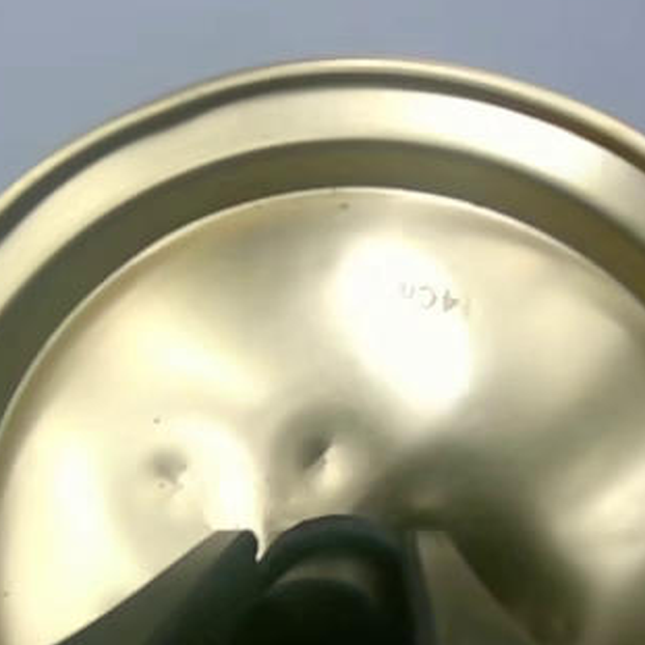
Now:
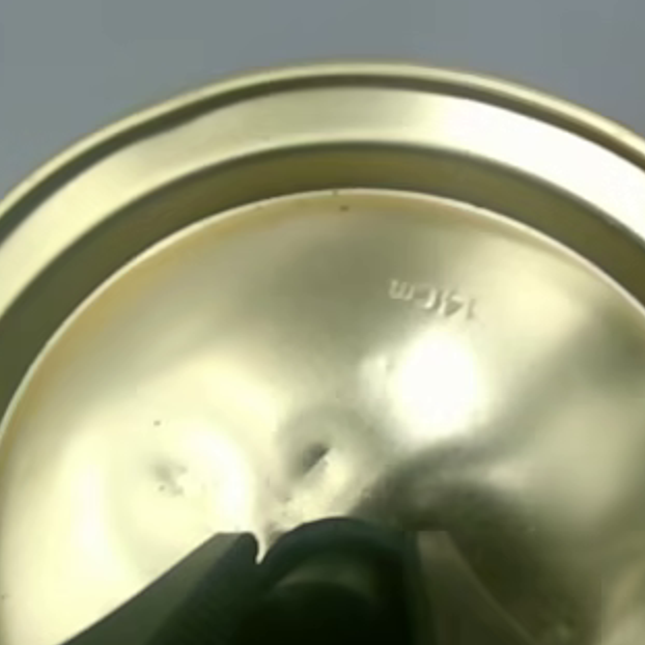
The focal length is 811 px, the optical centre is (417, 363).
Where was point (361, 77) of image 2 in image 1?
moved
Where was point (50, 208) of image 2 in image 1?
moved
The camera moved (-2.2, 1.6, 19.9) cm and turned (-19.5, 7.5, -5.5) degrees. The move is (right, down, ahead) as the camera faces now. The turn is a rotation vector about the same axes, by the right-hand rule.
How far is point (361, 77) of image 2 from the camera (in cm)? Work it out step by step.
Match in image 1: it moved, so can't triangulate
Depth ≈ 13.4 cm
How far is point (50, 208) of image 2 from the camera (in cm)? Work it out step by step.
Match in image 1: it moved, so can't triangulate
Depth ≈ 13.9 cm
